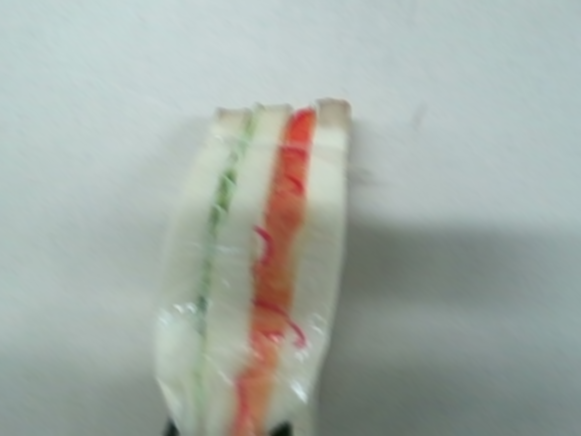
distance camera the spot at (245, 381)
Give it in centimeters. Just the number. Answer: 12.3
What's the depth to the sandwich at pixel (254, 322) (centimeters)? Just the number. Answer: 13.0
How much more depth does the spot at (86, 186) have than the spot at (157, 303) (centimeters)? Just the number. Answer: 7.8
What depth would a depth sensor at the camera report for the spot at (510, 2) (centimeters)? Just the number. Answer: 20.7
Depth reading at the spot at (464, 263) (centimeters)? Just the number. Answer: 22.0
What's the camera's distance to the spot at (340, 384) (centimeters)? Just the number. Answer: 22.6
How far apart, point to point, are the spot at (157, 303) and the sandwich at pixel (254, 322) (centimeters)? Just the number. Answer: 2.6
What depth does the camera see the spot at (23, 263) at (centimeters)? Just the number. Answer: 21.8
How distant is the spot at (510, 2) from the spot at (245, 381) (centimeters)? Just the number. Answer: 17.0
